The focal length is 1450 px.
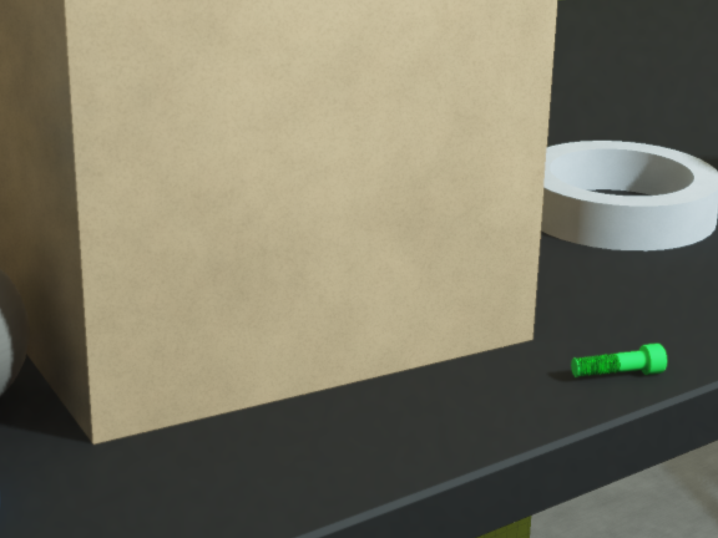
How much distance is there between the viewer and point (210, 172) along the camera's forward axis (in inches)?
20.73

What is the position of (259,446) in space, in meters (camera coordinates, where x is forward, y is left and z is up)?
(0.544, 0.037, -0.067)

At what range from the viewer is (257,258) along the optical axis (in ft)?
1.802

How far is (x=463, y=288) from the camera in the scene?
1.979 ft

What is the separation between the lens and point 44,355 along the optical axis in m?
0.586

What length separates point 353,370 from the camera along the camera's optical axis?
0.591 m

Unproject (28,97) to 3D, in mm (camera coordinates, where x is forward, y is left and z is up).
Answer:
(539, 123, 63)

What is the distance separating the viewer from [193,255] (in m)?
0.536

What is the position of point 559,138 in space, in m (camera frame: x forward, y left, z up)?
(0.895, -0.124, 0.081)

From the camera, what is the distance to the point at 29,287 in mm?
588

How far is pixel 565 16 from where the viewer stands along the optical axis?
1195mm

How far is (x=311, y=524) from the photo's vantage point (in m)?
0.496

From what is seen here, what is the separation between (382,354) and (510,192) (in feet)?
0.280
